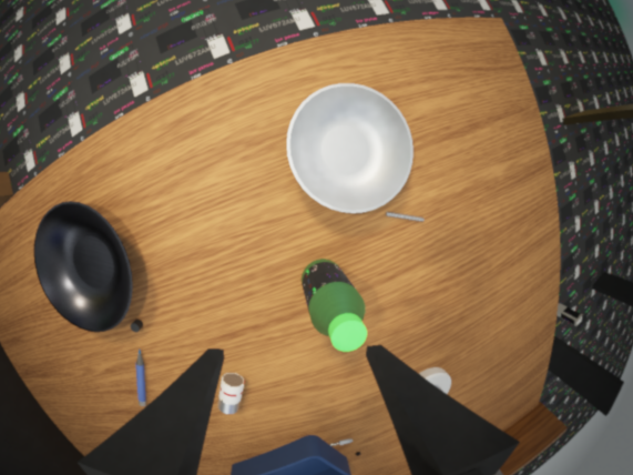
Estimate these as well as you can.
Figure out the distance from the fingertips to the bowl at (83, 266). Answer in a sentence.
Right now, the bowl at (83, 266) is 37.5 centimetres from the gripper tips.

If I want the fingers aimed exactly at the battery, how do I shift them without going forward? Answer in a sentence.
You point straight at the battery after moving 7.7 centimetres left and 21.5 centimetres down.

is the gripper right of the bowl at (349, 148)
No

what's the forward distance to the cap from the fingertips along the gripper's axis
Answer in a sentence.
The along-axis distance from the fingertips to the cap works out to 21.2 centimetres.

